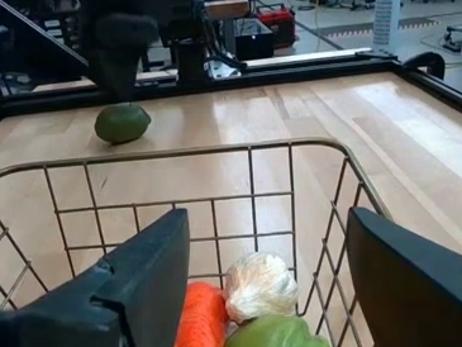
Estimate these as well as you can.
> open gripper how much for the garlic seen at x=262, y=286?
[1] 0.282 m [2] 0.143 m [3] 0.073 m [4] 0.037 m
4
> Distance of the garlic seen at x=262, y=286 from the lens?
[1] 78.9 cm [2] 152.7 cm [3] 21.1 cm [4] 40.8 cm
3
